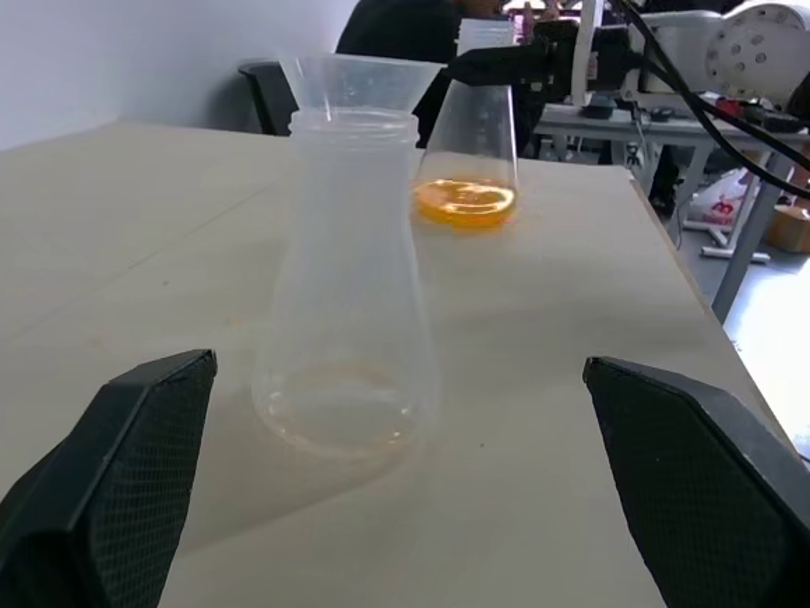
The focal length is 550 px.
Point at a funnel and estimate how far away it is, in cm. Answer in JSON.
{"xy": [388, 77], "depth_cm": 16.2}
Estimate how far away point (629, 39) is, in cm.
35.1
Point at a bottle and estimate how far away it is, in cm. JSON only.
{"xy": [467, 132], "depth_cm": 40.8}
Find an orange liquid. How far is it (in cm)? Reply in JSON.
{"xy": [461, 203], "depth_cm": 44.0}
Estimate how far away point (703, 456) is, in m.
0.068
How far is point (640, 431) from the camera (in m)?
0.084
